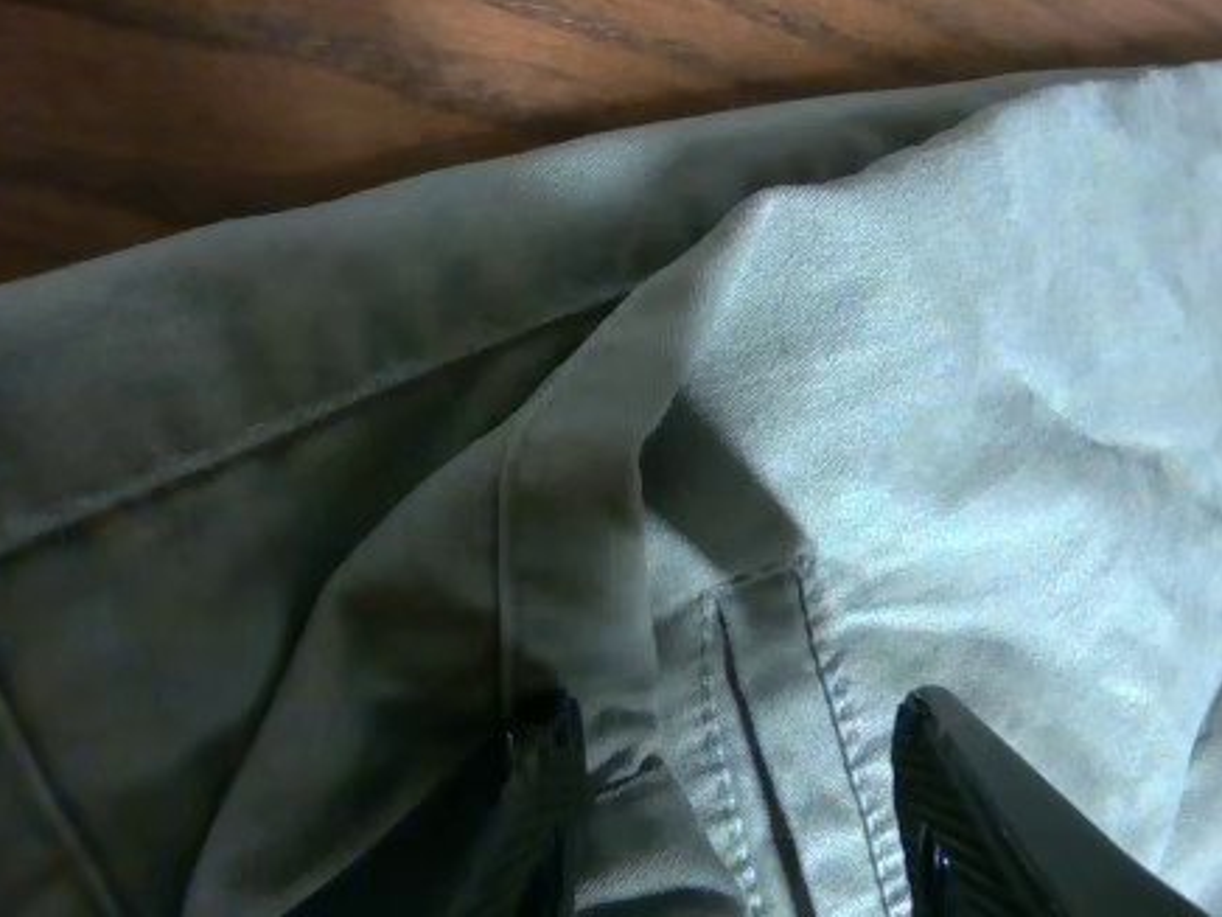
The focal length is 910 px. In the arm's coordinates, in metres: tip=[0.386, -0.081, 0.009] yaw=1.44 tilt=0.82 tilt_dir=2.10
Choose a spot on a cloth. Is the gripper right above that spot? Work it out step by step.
Cloth: pixel (1004, 388)
Going straight down, the gripper lands at: (668, 709)
Error right in the picture ~ 0.057 m
Error up in the picture ~ 0.038 m
Picture right, in the arm's axes = (cos(yaw), sin(yaw)) = (cos(1.44), sin(1.44)) = (0.130, 0.991)
Picture up, in the arm's axes = (-sin(yaw), cos(yaw)) = (-0.991, 0.130)
Move = error right * picture right + error up * picture up = 0.057 * (0.130, 0.991) + 0.038 * (-0.991, 0.130) = (-0.030, 0.061) m
New position = tip + move = (0.386, -0.081) + (-0.030, 0.061) = (0.356, -0.020) m
Distance to move = sqrt((-0.030)**2 + 0.061**2) = 0.068 m
Lined up (within 0.02 m)? 0.068 >= 0.02, so no
